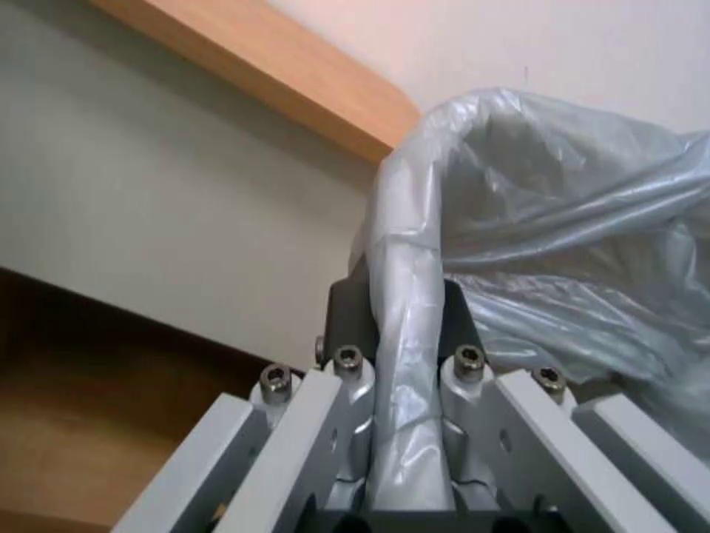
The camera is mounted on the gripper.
1. From this vantage point, how far off is the point at 138,22?
[a] 17 cm
[b] 11 cm
a
2. From this vantage point, how far off is the point at 390,29?
[a] 50 cm
[b] 71 cm
[c] 35 cm
a
3. From this vantage point, how far off is the point at 99,326?
[a] 49 cm
[b] 81 cm
[c] 29 cm
[d] 18 cm
a
4. From this vantage point, how far off is the point at 158,386?
[a] 47 cm
[b] 72 cm
[c] 110 cm
a
5. From this vantage point, how far off is the point at 67,232?
[a] 12 cm
[b] 6 cm
[c] 22 cm
c
6. From this vantage point, how far off is the point at 162,123?
[a] 20 cm
[b] 11 cm
a
7. The point at 129,90 is how far from the camera?
[a] 47 cm
[b] 19 cm
[c] 12 cm
[d] 30 cm
b
